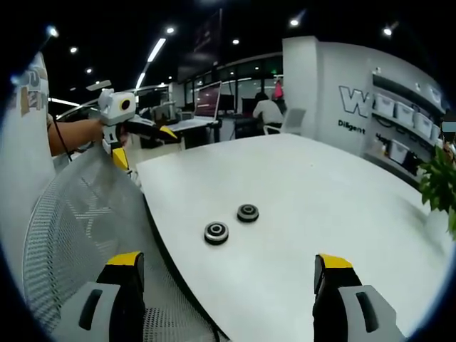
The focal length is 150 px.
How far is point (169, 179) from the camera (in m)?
0.443
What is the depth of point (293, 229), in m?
0.269
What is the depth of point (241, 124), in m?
2.213
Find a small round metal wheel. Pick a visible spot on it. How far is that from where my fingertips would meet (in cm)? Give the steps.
Where the fingertips would meet: pixel (234, 249), depth ≈ 12.5 cm
Small round metal wheel: pixel (216, 231), depth ≈ 24.2 cm
Forward = object depth - fingertip depth = 24.2 - 12.5 = 11.7 cm
Right of the fingertips ≈ -2.7 cm
Down from the fingertips ≈ 2.3 cm
Straight-line distance = √(forward² + right² + down²) = √(11.7² + (-2.7)² + 2.3²) = 12.2 cm
